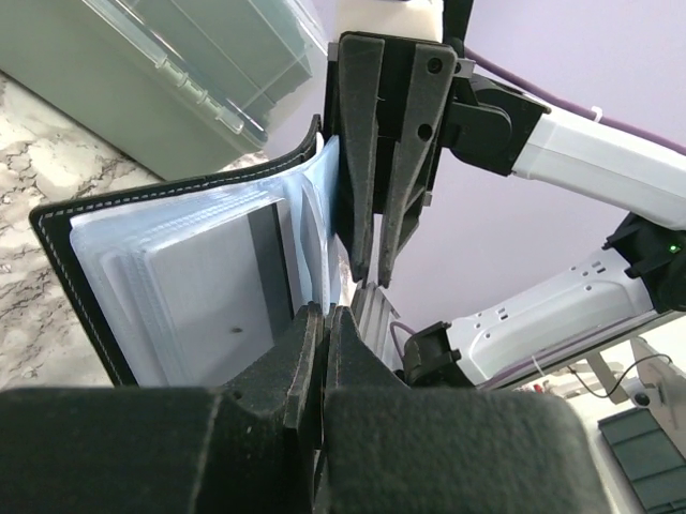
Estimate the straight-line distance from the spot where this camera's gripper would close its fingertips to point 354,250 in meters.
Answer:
0.057

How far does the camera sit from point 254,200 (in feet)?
0.492

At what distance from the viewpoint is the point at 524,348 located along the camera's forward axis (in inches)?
17.39

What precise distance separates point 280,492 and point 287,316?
0.105 metres

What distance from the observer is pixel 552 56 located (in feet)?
1.890

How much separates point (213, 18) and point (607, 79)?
1.745 ft

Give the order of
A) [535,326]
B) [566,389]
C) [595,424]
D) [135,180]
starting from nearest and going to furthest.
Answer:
[135,180] < [535,326] < [566,389] < [595,424]

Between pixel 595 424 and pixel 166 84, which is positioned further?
pixel 595 424

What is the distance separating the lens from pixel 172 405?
34 mm

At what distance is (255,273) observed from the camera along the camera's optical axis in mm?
153

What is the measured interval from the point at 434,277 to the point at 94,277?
70.1 cm

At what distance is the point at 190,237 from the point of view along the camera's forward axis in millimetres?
129

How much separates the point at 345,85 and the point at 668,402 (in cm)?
87.4

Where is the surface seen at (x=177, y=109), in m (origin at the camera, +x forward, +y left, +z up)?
(0.363, 0.147, 0.133)

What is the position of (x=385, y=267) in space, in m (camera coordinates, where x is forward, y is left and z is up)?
(0.200, -0.018, -0.002)

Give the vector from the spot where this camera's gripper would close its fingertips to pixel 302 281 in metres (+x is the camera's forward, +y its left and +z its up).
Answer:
(0.010, 0.010, 0.012)

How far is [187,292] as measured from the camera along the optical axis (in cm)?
13.4

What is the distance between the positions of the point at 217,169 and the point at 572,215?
0.569m

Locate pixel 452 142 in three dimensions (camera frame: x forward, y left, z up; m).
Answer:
(0.296, -0.075, 0.084)

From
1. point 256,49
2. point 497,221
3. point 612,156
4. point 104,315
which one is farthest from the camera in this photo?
point 497,221

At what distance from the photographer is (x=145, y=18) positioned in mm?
315

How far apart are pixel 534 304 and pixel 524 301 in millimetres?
12

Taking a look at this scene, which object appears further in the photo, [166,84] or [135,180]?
[135,180]

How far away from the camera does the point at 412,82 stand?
0.208 m

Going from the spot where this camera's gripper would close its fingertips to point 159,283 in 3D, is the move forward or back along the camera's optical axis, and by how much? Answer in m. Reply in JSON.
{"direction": "back", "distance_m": 0.023}

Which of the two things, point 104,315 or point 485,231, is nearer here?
point 104,315

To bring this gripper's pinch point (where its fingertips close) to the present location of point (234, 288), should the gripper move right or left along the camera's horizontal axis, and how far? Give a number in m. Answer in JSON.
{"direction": "left", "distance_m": 0.033}
